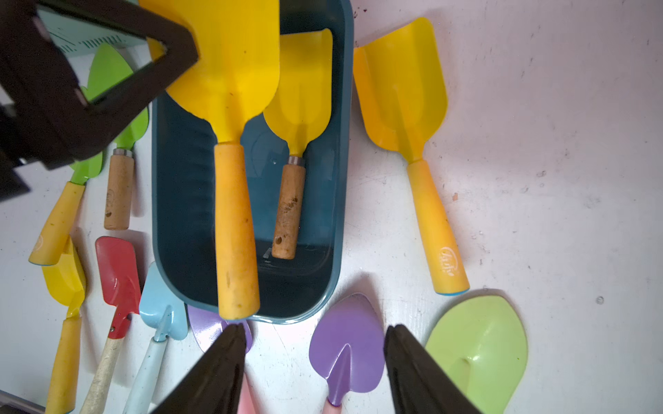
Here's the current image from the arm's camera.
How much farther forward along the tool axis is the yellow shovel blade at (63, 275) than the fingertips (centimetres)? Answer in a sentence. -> The gripper's remaining advance to be level with the yellow shovel blade at (63, 275) is 17.2 cm.
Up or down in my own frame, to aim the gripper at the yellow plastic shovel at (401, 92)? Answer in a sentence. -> In the gripper's frame, pointing straight at the yellow plastic shovel at (401, 92) requires the gripper to move up.
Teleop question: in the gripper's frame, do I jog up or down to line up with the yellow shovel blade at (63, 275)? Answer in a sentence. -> For pointing at the yellow shovel blade at (63, 275), the required vertical shift in the gripper's own frame is down.
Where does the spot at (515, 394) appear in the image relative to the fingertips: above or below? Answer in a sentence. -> The spot at (515, 394) appears below the fingertips in the image.
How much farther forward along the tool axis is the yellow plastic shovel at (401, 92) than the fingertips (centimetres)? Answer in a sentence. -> The gripper's remaining advance to be level with the yellow plastic shovel at (401, 92) is 15.9 cm.
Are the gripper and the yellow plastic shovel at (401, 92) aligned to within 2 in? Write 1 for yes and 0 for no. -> 0
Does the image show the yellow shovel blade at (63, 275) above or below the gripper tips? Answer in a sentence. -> The yellow shovel blade at (63, 275) appears above the gripper tips in the image.
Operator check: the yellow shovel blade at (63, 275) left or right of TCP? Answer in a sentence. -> Relative to my fingers, the yellow shovel blade at (63, 275) is on my left.
